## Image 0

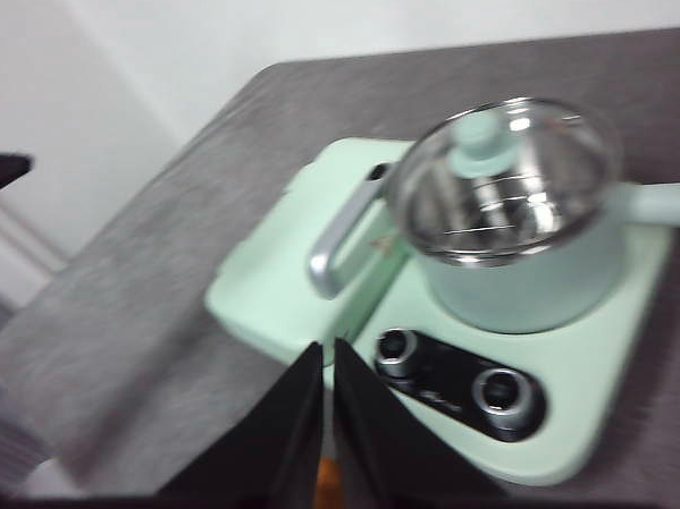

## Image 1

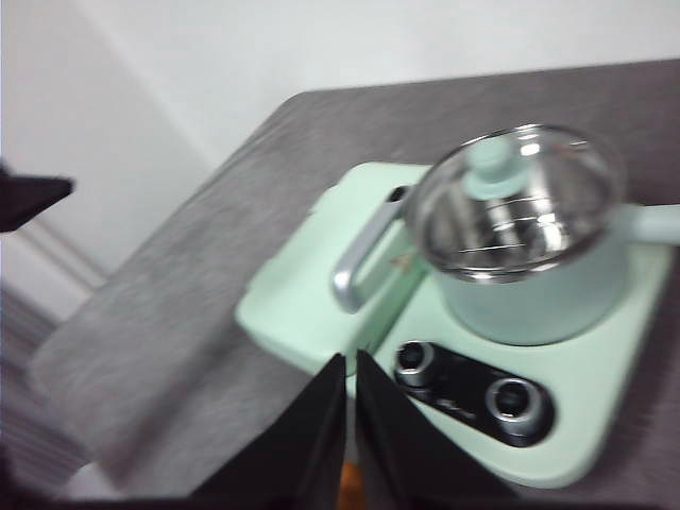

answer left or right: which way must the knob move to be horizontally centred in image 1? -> Left.
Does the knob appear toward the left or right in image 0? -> Right.
